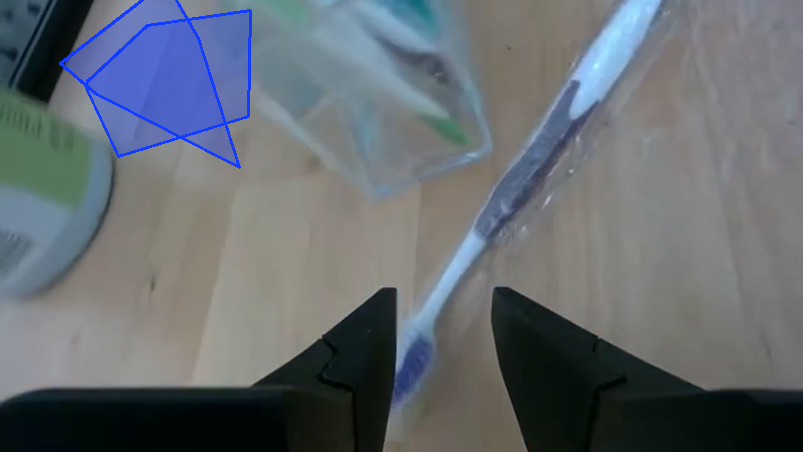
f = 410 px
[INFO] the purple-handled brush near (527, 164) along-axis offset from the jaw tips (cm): 4.7
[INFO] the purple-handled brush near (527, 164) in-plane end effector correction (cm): right 3.3 / up 2.8
